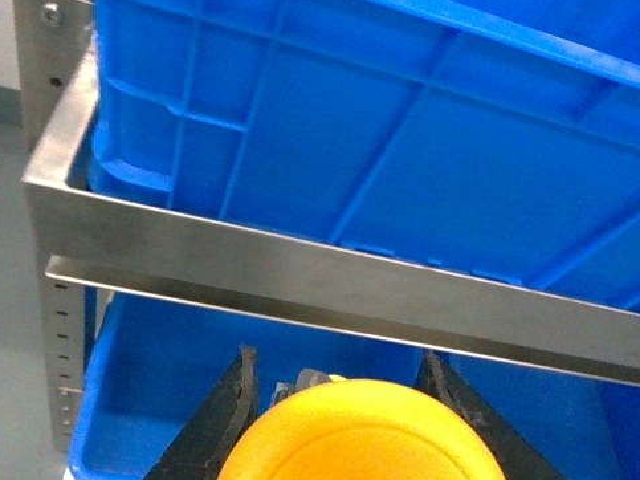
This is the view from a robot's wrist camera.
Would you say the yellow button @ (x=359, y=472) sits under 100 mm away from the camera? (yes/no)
yes
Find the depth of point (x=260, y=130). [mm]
239 mm
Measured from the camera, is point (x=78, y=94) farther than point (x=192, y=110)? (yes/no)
yes
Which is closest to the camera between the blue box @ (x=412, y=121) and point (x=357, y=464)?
point (x=357, y=464)
